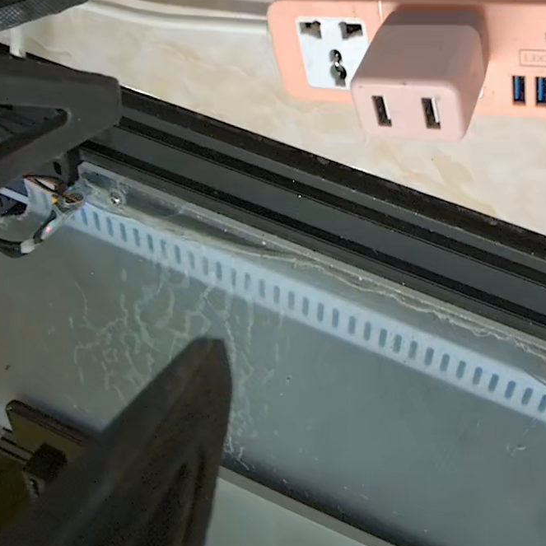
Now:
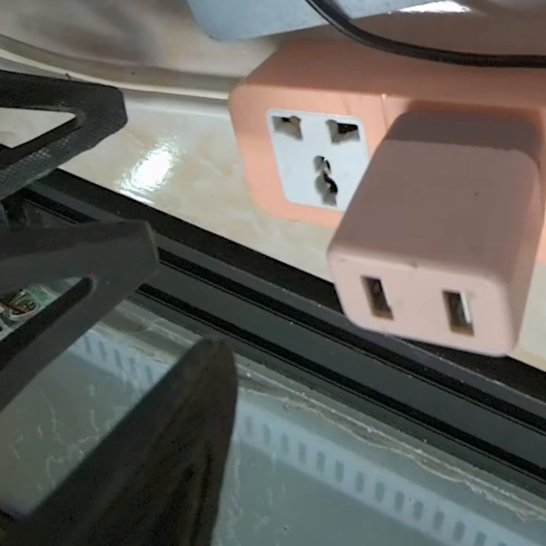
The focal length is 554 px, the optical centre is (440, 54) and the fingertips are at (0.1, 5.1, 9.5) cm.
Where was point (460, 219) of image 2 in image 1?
[431, 60]
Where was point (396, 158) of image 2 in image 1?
[389, 33]
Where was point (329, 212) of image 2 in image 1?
[340, 91]
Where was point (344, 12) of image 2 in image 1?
out of view
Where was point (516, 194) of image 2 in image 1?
[465, 49]
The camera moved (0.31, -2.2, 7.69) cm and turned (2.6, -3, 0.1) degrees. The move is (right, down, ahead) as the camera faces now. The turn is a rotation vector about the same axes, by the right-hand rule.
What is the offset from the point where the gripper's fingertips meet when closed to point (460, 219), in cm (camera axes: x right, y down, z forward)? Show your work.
Match in image 1: (431, 60)
Lens distortion: small
Without the rotation = (431, 60) rotated by (-2.6, 3, -0.1) degrees = (460, 85)
Parallax in y = 85 - 219 = -134 px
Pixels from centre = 85 - 54 = 31 px
Depth = (focal length × move down - pixels from centre × move ahead) / parallax = (554 × (-2.2) - 31 × 7.69) / (-134) = (-1218.8 - 238.39) / (-134) = -1457.19 / (-134) = 10.9 cm
Right of the camera ≈ 0.4 cm
Down from the camera ≈ 3.0 cm
Offset = (right, down, depth) - fingertips = (0.4, 3.0, 10.9) - (0.1, 5.1, 9.5) = (0.3, -2.1, 1.4) cm
If I closed now, would that point be between the fingertips? no
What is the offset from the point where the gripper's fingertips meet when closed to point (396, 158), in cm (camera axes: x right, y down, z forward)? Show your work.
Match in image 1: (389, 33)
Lens distortion: small, but non-square pixels can throw off triangulation
Estimated depth ≈ 13.5 cm
Right of the camera = (x - centre x) × depth / focal length = (396 - 440) × 13.5 / 554 = -1.1 cm
Down from the camera = (y - centre y) × depth / focal length = (158 - 54) × 13.5 / 554 = 2.5 cm
Offset = (right, down, depth) - fingertips = (-1.1, 2.5, 13.5) - (0.1, 5.1, 9.5) = (-1.2, -2.6, 4.0) cm
If I closed now, would that point be between the fingertips? no
